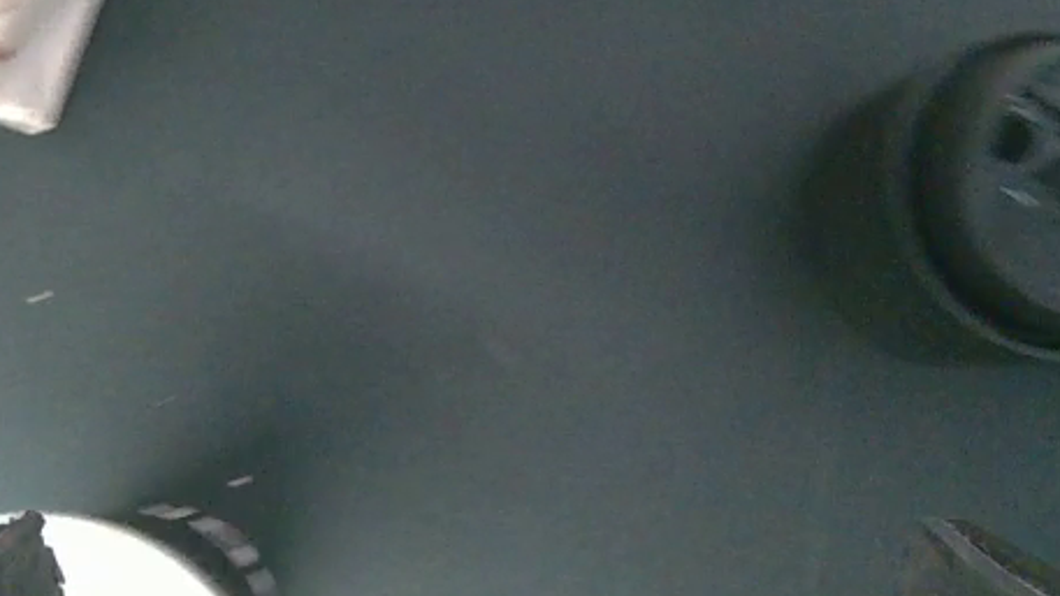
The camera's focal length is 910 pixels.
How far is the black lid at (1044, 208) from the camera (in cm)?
22.8
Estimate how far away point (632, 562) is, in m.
0.263
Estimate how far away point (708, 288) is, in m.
0.275
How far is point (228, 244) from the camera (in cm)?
26.7
